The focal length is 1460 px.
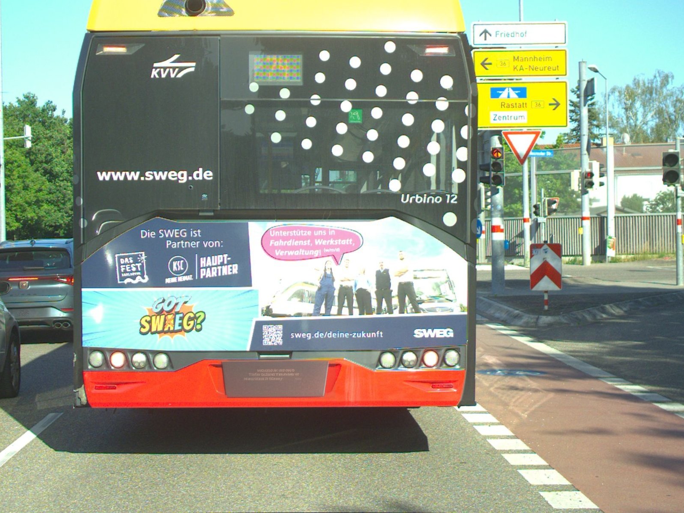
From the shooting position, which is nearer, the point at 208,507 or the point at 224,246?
the point at 208,507

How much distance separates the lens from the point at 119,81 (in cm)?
901

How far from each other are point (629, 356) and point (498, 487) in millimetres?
9290

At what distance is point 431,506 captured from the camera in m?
8.13

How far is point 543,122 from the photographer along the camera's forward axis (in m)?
30.8

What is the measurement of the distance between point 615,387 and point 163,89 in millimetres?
6812

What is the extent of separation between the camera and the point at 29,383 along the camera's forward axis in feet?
44.4

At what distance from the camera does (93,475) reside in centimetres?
908

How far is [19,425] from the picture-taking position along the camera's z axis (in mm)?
11484

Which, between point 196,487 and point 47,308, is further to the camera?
point 47,308

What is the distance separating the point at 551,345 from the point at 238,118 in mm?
10867

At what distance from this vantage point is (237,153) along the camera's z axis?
29.5ft

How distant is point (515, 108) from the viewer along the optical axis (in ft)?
101

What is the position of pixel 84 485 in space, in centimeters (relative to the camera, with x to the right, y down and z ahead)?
(-154, 136, 874)

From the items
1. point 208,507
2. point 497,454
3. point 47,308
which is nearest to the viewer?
point 208,507

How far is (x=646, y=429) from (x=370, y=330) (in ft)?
10.8

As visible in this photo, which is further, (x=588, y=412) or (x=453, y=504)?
(x=588, y=412)

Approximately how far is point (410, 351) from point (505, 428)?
2518mm

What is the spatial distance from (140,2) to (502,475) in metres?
3.72

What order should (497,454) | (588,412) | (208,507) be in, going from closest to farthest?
(208,507) < (497,454) < (588,412)

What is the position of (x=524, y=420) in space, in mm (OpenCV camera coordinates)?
(1465, 1309, 11814)

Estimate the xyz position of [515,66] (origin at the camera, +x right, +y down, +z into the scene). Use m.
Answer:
(3.62, -3.96, 30.70)

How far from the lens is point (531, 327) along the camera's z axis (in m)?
22.5
